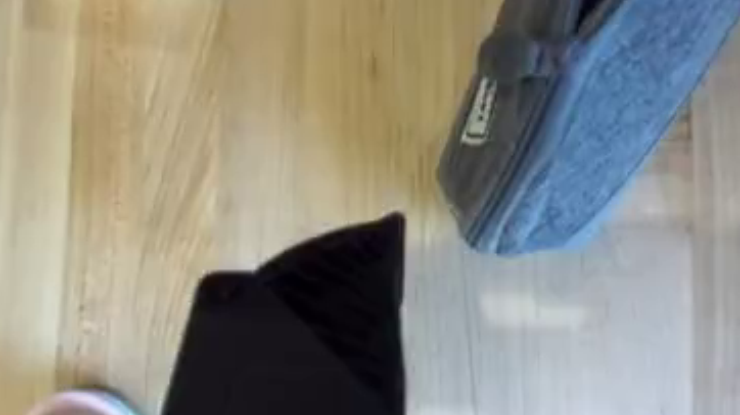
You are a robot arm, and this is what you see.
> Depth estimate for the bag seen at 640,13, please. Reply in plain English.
It's roughly 24.8 cm from the lens.
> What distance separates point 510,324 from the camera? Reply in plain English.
The camera is 33.8 cm from point 510,324.
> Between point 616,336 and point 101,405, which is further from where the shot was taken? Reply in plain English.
Point 101,405, by depth.
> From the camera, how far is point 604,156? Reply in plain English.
Estimated at 28.0 cm.
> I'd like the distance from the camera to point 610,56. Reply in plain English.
Maybe 24.8 cm.
